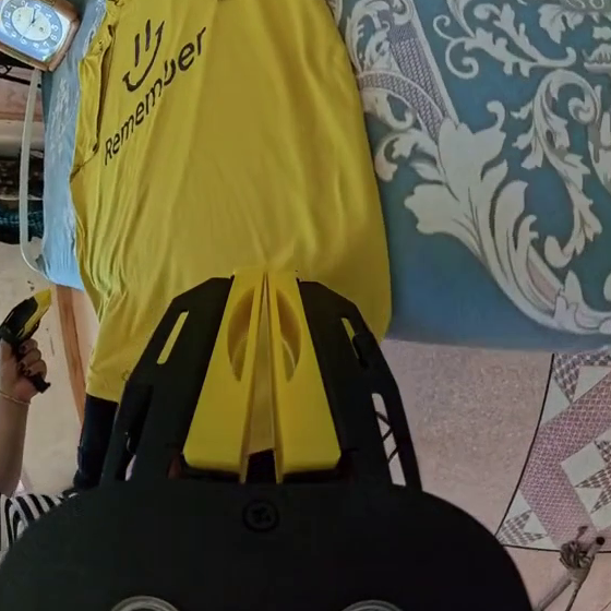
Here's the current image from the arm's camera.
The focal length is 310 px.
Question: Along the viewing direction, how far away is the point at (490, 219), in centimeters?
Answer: 15.2 centimeters or so.

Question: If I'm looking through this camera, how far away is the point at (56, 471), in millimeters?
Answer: About 2598 millimeters.

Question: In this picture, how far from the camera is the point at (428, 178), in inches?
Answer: Somewhere near 6.6 inches.

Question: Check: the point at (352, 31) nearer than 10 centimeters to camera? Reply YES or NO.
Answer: NO.

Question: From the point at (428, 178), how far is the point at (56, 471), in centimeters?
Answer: 442.1 centimeters

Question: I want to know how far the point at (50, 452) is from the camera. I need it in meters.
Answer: I'd say 2.554 meters.

